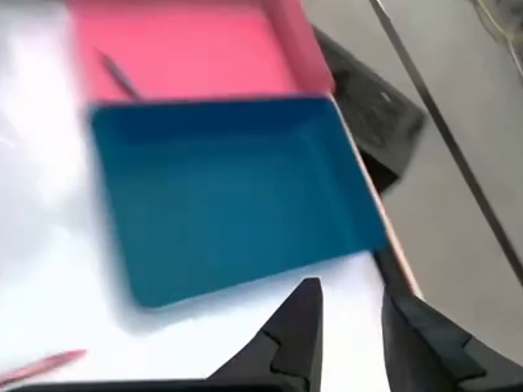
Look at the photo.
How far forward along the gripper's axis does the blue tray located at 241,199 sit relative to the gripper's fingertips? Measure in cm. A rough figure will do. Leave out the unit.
35
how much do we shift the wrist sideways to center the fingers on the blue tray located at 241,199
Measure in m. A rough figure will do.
0.09 to the left
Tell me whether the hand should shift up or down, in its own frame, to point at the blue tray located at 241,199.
down
